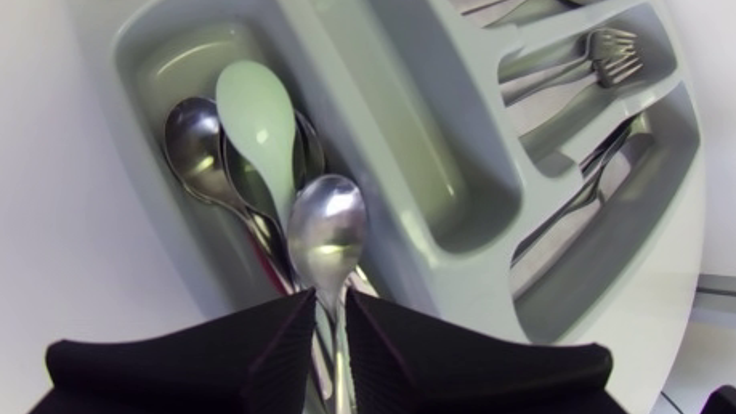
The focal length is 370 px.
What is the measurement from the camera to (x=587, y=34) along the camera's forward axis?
0.21 m

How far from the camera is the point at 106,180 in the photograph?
0.377ft

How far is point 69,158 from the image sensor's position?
4.27 inches

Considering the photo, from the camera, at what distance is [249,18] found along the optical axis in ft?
0.38

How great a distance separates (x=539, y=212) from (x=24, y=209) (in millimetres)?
209

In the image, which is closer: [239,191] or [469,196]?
[239,191]

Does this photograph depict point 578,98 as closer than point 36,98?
No

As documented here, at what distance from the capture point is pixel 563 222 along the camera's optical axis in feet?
0.64

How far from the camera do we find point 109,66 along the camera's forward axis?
0.09 metres

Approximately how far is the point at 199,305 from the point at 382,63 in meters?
0.12

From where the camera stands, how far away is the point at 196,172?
0.12 meters

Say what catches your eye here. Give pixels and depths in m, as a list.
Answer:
- shiny metal spoon [327, 228]: 0.108 m
- pale green plastic spoon [257, 114]: 0.109 m
- light grey plastic drawer tray [366, 76]: 0.142 m
- metal fork [606, 55]: 0.214 m

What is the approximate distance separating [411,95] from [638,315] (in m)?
0.28

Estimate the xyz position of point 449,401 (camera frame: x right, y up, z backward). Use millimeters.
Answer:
(12, -27, -45)

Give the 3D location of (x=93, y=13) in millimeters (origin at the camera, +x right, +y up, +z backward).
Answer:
(-91, 66, -84)

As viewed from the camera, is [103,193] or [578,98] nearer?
[103,193]

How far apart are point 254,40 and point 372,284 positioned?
0.350ft

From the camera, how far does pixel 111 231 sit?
0.12 m
